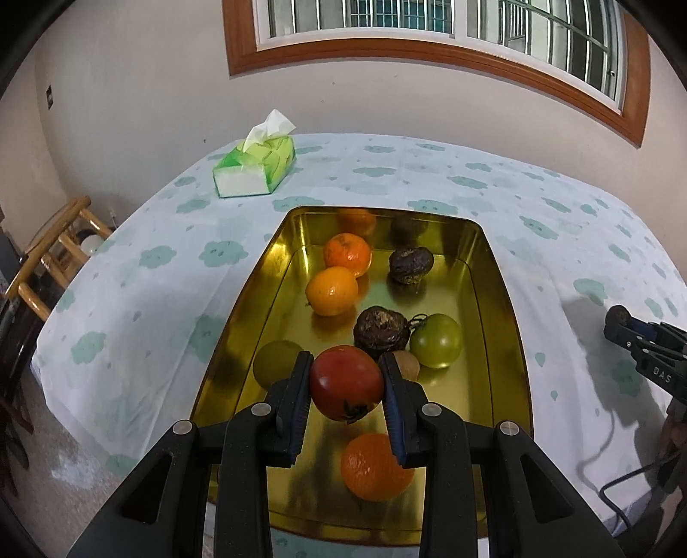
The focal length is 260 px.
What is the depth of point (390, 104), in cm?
65.1
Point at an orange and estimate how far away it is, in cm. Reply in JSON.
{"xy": [377, 468], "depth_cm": 10.4}
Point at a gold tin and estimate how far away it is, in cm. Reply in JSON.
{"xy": [498, 274], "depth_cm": 16.8}
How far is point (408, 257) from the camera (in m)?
0.215
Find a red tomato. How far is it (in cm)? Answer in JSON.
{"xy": [345, 381], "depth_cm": 9.6}
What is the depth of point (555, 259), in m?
0.253
